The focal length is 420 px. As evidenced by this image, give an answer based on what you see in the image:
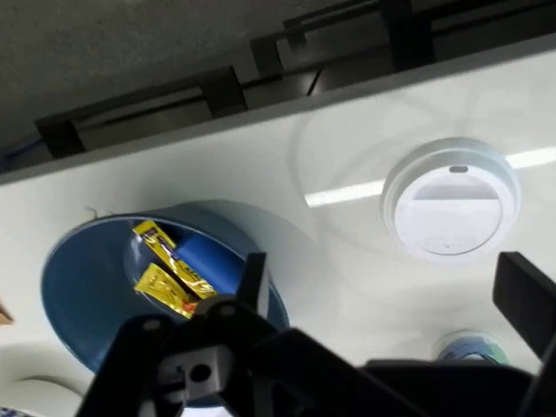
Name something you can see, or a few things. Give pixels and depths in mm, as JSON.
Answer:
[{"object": "lid", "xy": [449, 219], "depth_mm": 280}]

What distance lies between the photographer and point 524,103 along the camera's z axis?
9.82 inches

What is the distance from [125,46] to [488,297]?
1107 millimetres

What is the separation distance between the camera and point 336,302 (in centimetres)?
34.6

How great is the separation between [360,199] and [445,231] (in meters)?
0.062

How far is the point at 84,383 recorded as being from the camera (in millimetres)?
459

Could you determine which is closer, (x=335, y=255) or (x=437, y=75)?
(x=437, y=75)

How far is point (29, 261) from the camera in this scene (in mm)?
394

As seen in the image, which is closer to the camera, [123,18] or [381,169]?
[381,169]

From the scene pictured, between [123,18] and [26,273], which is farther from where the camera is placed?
[123,18]

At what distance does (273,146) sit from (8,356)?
388mm

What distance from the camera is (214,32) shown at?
107.7cm

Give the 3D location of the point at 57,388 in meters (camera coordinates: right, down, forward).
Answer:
(-0.228, 0.188, 0.456)

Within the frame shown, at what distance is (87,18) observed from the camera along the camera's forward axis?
1123mm

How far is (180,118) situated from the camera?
1.384ft

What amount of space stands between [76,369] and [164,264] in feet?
0.631

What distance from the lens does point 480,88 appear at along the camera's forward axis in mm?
250

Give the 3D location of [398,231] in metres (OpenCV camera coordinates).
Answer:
(0.085, 0.016, 0.293)
